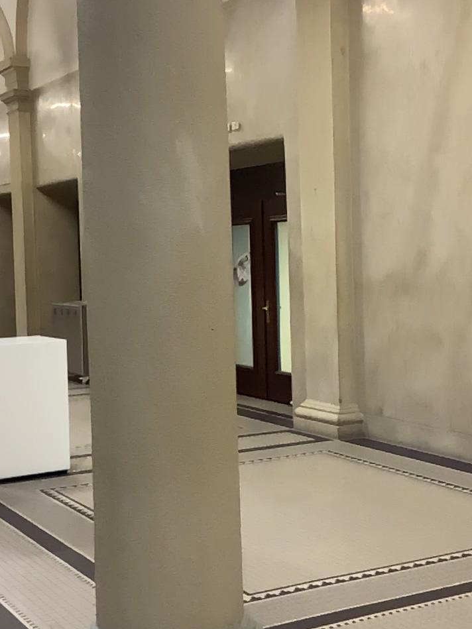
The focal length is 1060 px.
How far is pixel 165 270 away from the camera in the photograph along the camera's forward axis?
3649 mm

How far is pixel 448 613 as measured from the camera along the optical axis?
4.61m

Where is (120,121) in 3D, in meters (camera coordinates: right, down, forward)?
(-0.39, -0.66, 3.61)

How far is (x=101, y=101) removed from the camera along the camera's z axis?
3.61 meters

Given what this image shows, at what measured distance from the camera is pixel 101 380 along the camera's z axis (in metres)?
3.69

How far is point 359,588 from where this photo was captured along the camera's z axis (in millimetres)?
4940

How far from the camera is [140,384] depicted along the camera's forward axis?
3.67 metres

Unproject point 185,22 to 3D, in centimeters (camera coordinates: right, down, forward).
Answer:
(-18, -101, 364)

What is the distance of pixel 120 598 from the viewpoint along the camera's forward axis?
3739 mm

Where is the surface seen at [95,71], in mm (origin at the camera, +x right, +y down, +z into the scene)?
(-479, -831, 3611)

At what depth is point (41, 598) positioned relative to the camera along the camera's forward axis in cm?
487

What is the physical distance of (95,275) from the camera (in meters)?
3.65
